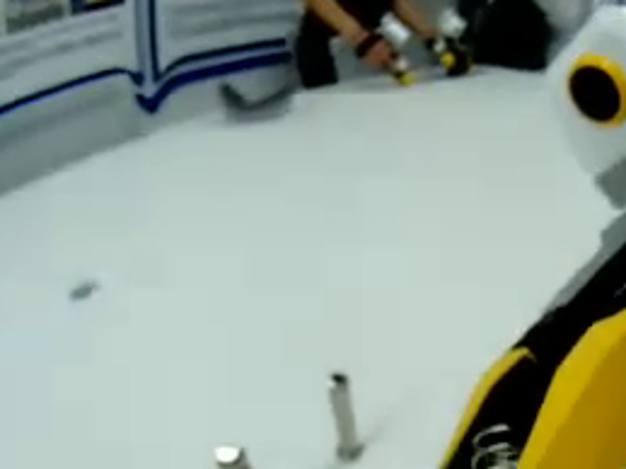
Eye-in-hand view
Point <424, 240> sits 512 mm from the camera.
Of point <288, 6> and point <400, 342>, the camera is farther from point <288, 6>.
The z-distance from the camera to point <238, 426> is 313 mm.
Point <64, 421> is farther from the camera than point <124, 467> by 44 mm.
